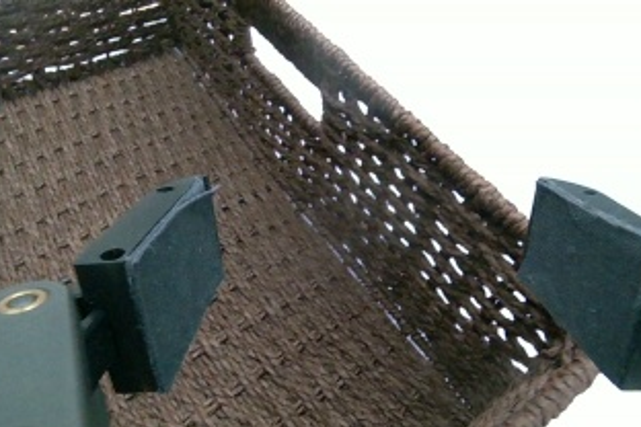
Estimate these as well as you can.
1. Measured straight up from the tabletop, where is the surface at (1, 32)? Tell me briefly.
Its height is 1.5 inches.
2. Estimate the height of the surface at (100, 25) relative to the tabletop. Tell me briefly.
It's 1.1 inches up.
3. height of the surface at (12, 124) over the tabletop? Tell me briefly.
Its height is 0.0 inches.
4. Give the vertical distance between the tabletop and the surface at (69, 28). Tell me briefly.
It's 1.2 inches up.
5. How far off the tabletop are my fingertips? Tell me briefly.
The drop is 5.5 inches.
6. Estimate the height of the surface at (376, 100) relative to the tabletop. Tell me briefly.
Its height is 4.5 inches.
